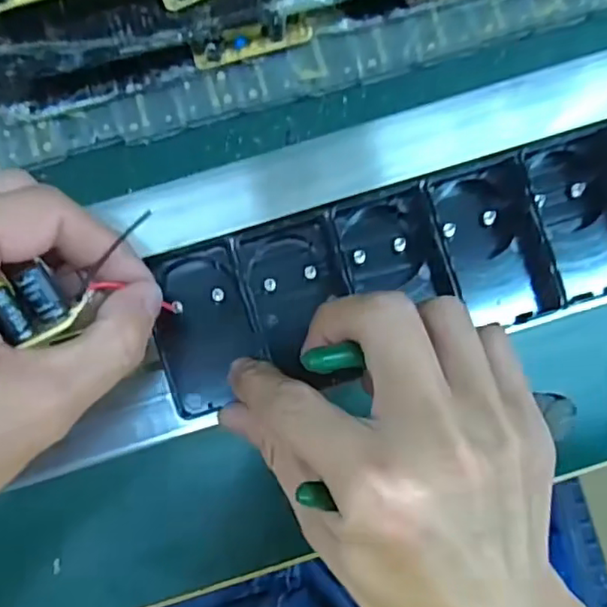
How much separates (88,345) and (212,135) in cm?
18.6

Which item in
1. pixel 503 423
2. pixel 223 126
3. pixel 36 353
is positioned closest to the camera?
pixel 36 353

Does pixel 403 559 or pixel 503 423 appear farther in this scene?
pixel 503 423

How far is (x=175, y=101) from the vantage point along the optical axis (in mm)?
331

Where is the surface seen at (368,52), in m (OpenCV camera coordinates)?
(0.033, -0.133, 0.343)

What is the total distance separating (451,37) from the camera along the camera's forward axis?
1.146 ft

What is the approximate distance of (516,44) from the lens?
360 millimetres

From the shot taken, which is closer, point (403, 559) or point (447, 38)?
point (403, 559)

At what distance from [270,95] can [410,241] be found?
12.3cm

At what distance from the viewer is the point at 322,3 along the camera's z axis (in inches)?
12.27

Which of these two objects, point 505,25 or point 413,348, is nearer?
point 413,348

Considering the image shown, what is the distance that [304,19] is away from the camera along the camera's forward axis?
1.099 ft

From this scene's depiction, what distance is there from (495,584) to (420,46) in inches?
10.92

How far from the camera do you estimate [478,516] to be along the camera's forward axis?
0.605ft

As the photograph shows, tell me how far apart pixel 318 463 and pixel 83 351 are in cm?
8.6

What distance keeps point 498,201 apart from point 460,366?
108mm

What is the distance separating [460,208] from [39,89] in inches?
8.91

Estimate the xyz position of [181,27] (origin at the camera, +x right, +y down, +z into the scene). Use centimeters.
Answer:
(-6.1, -13.2, 30.3)

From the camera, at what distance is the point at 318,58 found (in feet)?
1.115

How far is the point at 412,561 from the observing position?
0.177 m

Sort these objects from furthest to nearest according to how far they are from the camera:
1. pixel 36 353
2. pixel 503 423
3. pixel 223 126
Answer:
pixel 223 126, pixel 503 423, pixel 36 353

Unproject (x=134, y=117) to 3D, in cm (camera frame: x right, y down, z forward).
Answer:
(-9.3, -9.8, 32.9)

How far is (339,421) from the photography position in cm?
19.3
